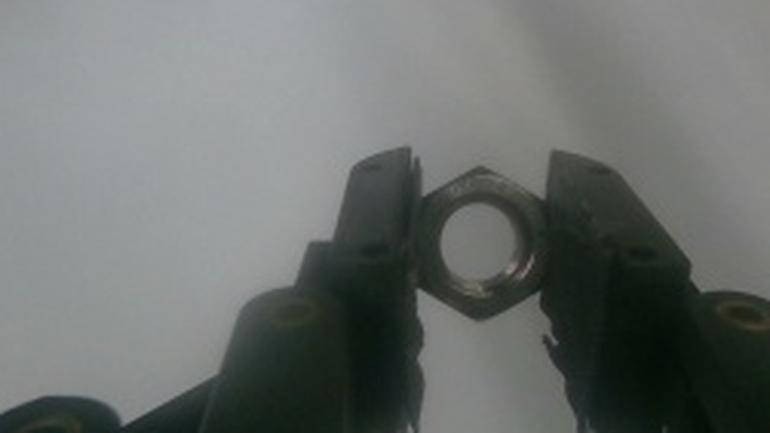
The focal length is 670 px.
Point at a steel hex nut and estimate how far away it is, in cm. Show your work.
Location: (477, 299)
Edges: (417, 212), (544, 275)
Span in the image = √((544 − 417)² + (275 − 212)²) = 142 px
Physical span ≈ 1.9 cm
Distance = focal length × physical span / span in the image = 670 × 1.9 / 142 = 9.0 cm
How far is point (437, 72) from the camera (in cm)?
22.3
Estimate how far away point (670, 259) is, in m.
0.074
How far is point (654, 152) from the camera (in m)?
0.220
